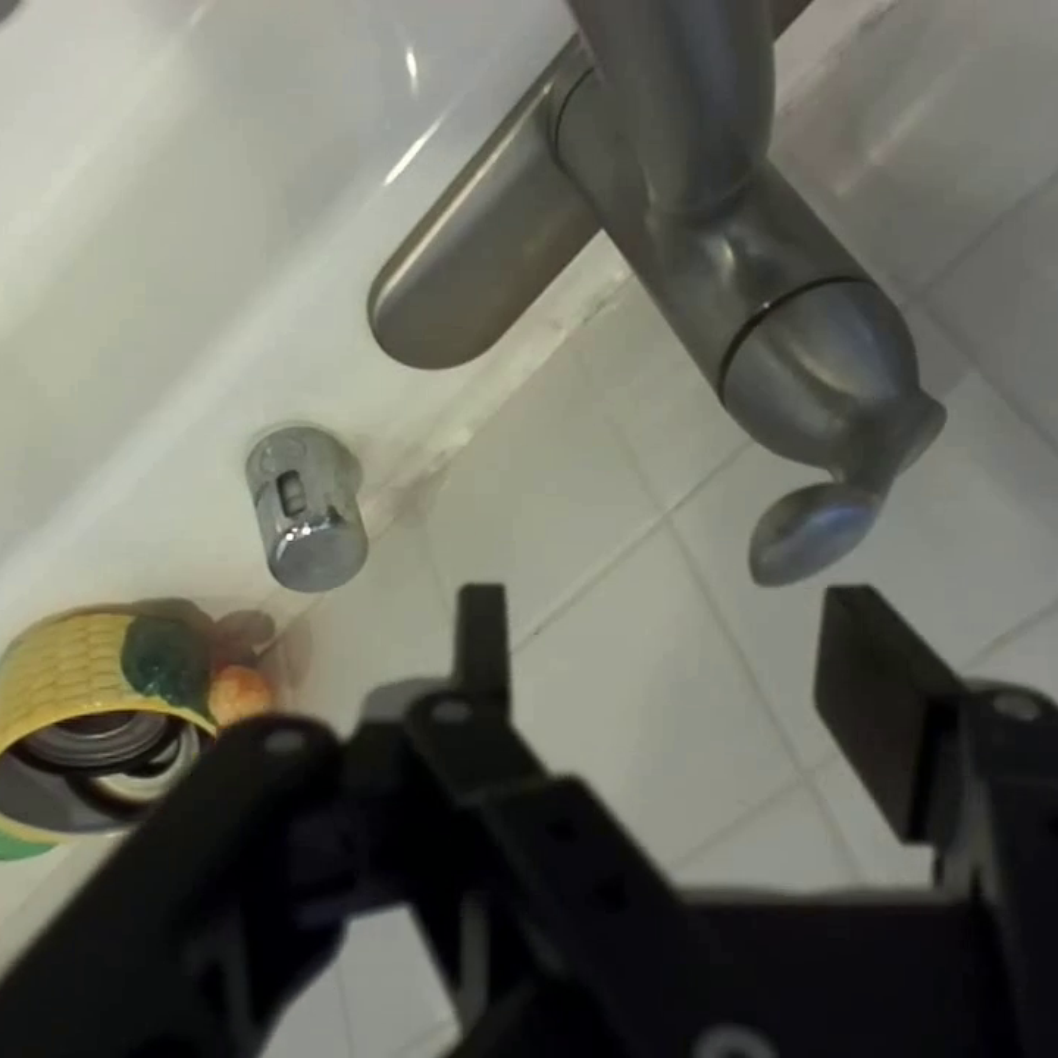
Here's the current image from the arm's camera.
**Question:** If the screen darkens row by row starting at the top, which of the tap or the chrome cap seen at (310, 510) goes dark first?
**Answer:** the tap

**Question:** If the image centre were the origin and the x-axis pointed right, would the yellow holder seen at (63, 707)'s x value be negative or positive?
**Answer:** negative

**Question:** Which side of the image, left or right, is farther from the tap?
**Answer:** left

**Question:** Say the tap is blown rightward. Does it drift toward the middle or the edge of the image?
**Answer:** the edge

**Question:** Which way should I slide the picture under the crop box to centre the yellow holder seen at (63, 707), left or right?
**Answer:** right

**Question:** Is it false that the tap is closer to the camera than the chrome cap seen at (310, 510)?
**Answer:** no

